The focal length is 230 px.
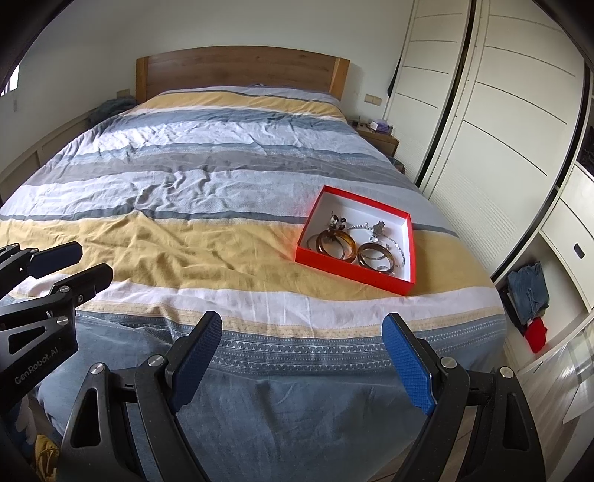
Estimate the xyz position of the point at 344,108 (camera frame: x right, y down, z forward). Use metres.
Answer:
(0.392, -1.340, 1.805)

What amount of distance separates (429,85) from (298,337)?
190.9 centimetres

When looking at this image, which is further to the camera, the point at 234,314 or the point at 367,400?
the point at 234,314

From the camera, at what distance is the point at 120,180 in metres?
0.46

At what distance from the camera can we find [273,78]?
4.848ft

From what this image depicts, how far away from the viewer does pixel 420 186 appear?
4.950ft

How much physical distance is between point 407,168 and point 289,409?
1.86 meters

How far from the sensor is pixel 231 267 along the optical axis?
1.127 feet

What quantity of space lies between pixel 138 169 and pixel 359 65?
2.00 m

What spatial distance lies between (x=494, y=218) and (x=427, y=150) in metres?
0.75

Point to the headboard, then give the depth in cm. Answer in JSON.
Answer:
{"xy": [241, 69], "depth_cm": 137.6}

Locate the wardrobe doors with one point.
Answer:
(512, 122)

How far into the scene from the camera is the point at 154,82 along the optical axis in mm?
1251

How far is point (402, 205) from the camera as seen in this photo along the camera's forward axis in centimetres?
57.3

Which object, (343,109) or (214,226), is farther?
(343,109)

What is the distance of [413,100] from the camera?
1.41 m

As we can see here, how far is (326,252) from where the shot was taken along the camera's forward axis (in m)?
0.40

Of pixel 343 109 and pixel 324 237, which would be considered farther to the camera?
pixel 343 109

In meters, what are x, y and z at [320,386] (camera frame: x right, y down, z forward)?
(0.022, 0.158, 0.237)
